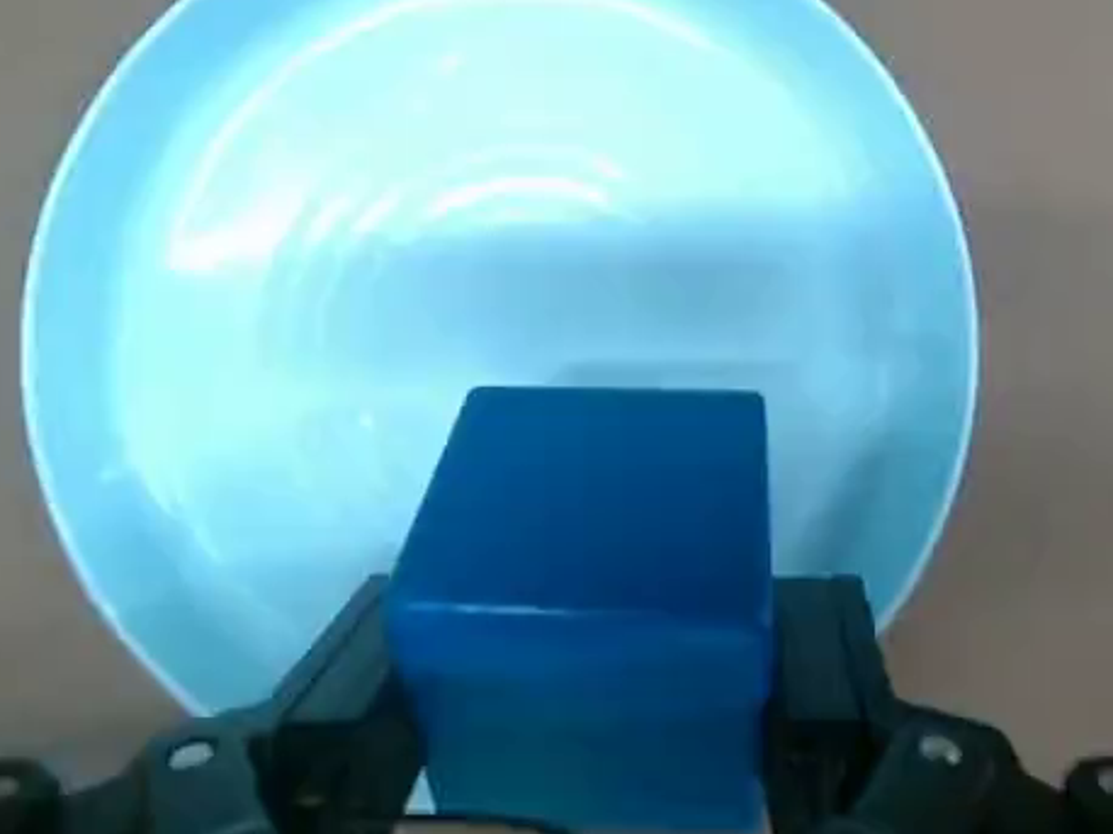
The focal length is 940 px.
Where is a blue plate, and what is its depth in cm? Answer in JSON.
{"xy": [494, 190], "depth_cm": 19.9}
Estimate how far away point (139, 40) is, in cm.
17.2
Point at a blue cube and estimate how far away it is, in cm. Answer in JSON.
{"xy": [589, 604], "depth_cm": 11.0}
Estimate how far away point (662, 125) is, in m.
0.20
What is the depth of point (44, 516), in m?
0.19
